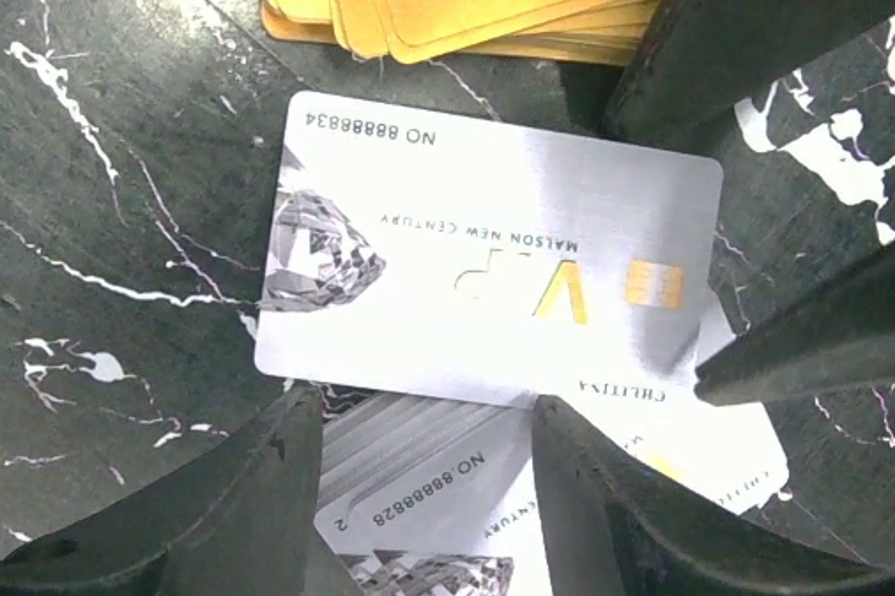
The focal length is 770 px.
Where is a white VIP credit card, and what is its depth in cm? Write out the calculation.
Pixel: (487, 262)
Endpoints: (273, 230), (705, 294)
Apparent span = √((705 - 273)² + (294 - 230)²) = 437 px
Real span ≈ 8.6 cm
Distance = focal length · real span / apparent span = 770 · 8.6 / 437 = 15.2 cm
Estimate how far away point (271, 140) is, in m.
0.14
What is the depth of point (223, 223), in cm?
14.8
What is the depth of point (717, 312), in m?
0.15
